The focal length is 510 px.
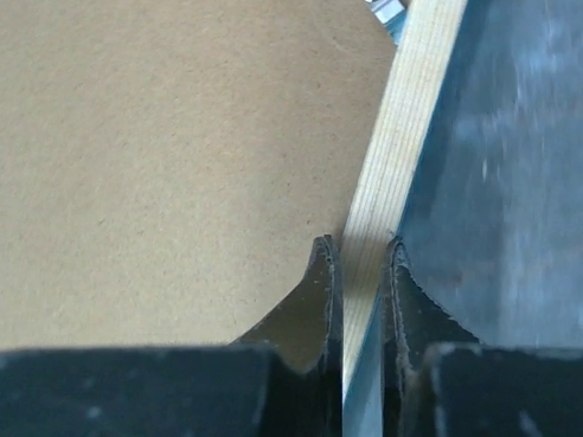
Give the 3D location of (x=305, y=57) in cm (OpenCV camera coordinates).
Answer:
(0.5, -5.1, 16.1)

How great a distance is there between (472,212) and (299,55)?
0.074m

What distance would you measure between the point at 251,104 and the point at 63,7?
7.3 centimetres

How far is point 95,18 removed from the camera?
7.04 inches

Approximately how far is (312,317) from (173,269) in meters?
0.102

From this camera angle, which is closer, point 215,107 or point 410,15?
point 410,15

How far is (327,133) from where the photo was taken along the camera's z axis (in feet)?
0.533

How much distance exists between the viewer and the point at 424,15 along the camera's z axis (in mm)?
140

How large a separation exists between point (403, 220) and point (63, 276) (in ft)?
0.399

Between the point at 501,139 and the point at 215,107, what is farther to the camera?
the point at 215,107

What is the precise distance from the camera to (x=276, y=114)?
0.166 meters

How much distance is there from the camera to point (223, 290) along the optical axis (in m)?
0.179

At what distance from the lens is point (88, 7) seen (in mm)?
179

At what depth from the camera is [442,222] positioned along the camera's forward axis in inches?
6.14

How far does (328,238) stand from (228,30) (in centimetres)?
7.5

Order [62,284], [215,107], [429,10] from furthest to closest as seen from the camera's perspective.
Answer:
1. [62,284]
2. [215,107]
3. [429,10]

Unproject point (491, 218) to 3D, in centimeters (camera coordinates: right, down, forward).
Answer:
(6.2, 0.0, 15.2)

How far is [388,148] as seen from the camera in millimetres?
147

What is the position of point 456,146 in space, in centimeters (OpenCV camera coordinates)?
(5.1, -2.2, 15.2)

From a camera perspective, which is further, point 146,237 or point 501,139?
point 146,237

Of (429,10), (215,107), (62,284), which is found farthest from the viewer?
(62,284)

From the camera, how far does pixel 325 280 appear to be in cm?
11.0

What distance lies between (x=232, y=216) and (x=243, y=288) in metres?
0.025
